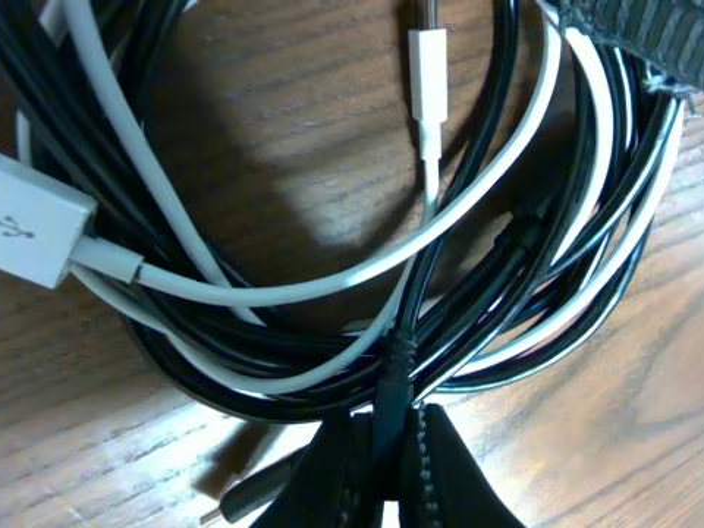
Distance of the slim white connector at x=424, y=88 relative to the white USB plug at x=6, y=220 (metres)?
0.073 metres
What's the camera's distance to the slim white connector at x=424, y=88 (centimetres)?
9.5 centimetres
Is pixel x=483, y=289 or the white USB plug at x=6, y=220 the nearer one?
the white USB plug at x=6, y=220
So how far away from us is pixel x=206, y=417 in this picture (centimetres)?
10.5 centimetres
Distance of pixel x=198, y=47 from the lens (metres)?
0.082 metres
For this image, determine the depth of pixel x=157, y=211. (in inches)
3.1 inches
